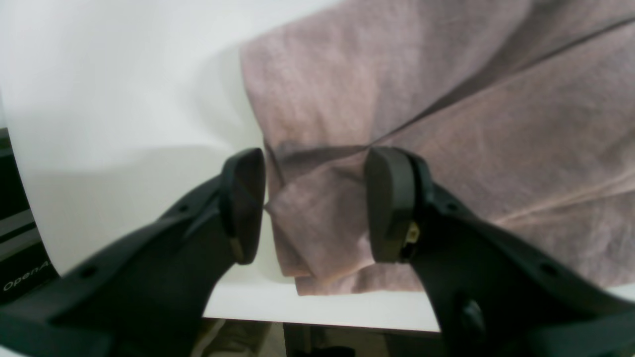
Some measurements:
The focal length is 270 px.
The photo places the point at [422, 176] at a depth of 0.084 meters.
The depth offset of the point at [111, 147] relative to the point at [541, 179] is 0.055 meters.
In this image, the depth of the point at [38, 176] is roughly 0.196 meters.
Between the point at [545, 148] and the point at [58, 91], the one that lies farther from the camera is the point at [58, 91].
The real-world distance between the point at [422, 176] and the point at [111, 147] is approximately 0.194 meters.
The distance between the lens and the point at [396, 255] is 0.091 meters.
